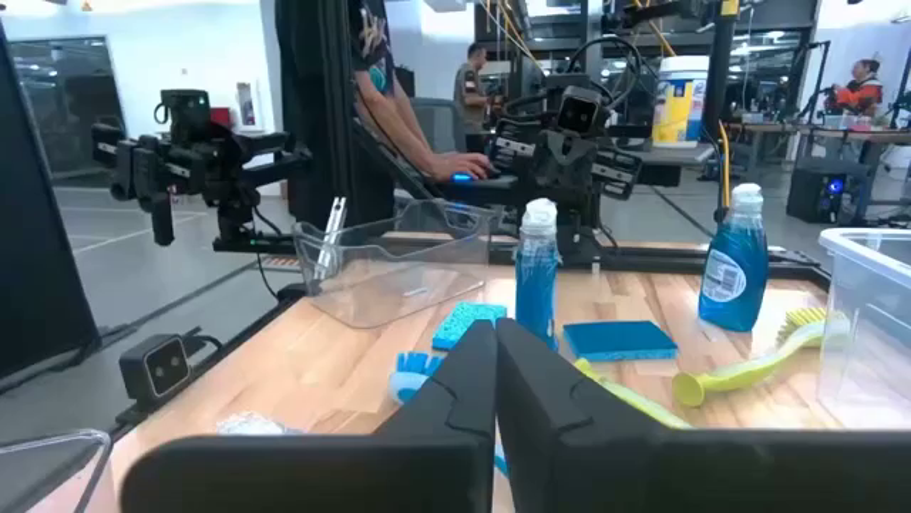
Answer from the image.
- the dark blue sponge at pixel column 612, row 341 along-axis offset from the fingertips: 0.337 m
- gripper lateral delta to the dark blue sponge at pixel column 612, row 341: 0.162 m to the right
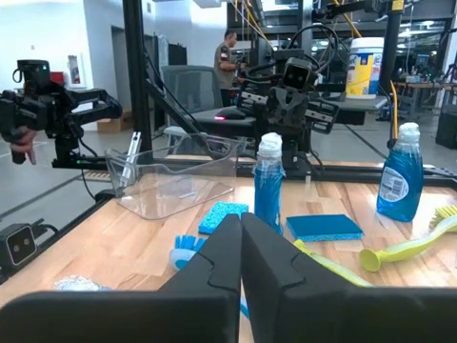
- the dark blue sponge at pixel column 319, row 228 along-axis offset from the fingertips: 0.336 m
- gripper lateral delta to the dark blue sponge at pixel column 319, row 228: 0.162 m to the right
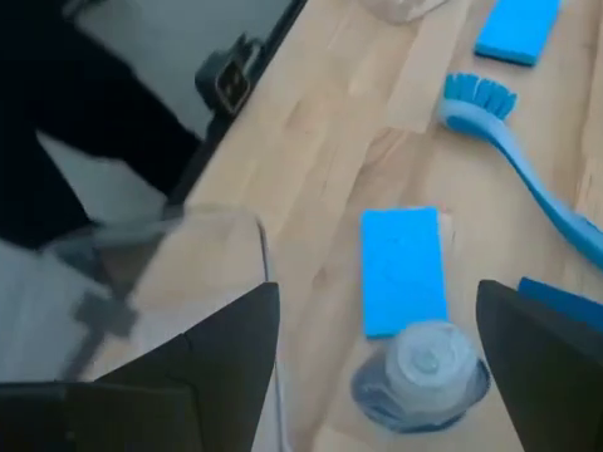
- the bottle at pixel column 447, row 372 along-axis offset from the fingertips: 0.019 m
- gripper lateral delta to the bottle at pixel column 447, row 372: 0.026 m to the right
